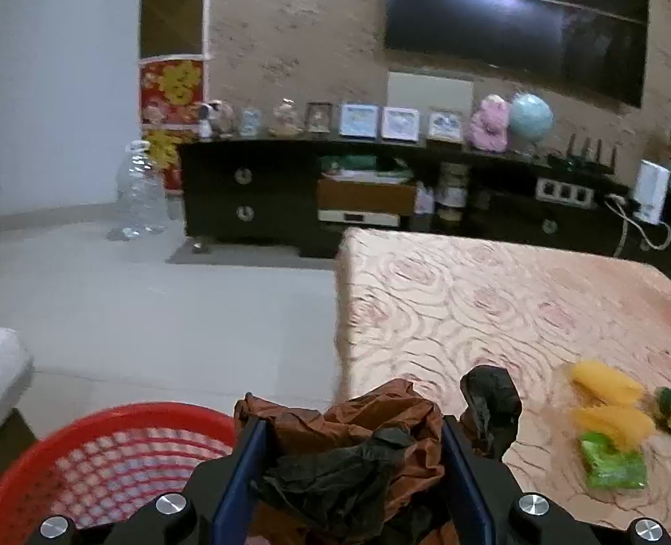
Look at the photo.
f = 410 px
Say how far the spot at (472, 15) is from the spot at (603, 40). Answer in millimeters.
624 millimeters.

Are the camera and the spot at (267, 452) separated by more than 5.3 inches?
No.

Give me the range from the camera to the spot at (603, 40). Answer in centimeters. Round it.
131 centimeters.

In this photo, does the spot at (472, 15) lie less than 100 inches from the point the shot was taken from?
Yes.

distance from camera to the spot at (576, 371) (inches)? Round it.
14 inches.

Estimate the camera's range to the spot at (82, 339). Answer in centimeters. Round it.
105 centimeters.

